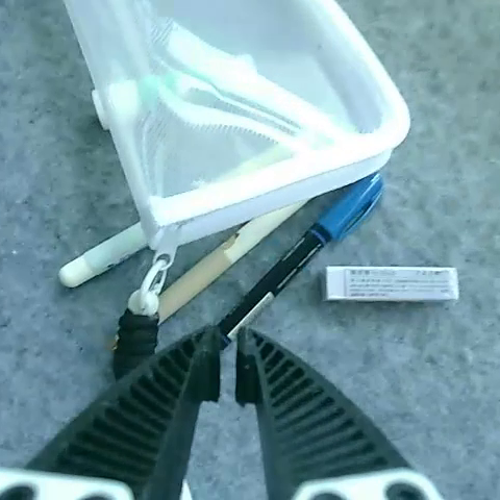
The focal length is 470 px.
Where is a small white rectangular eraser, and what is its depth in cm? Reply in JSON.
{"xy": [391, 284], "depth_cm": 20.9}
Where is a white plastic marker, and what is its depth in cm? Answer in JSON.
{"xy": [99, 259], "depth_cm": 21.3}
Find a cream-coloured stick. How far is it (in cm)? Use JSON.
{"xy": [209, 266], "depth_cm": 21.5}
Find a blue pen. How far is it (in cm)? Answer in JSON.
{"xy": [295, 259], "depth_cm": 21.7}
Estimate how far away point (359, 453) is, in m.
0.08
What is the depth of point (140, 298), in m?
0.19
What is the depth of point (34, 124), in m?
0.24
